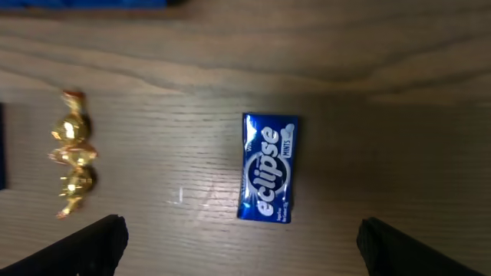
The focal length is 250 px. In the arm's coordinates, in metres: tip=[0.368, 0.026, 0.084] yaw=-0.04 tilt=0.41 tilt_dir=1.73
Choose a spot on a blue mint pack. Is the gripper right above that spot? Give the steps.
Blue mint pack: at (270, 130)
Where the gripper would land: (254, 174)
Gap right in the picture ≈ 0.010 m
Gap up in the picture ≈ 0.030 m
Picture right, in the arm's axes = (cos(yaw), sin(yaw)) = (cos(-0.04), sin(-0.04)) = (0.999, -0.040)
Picture up, in the arm's axes = (-sin(yaw), cos(yaw)) = (0.040, 0.999)
Move = gap right × picture right + gap up × picture up = 0.010 × (0.999, -0.040) + 0.030 × (0.040, 0.999) = (0.011, 0.030) m
Target = tip + move = (0.368, 0.026) + (0.011, 0.030) = (0.379, 0.056) m
Distance to move = √(0.011² + 0.030²) = 0.032 m
Lined up (within 0.02 m)? 0.032 ≥ 0.02, so no
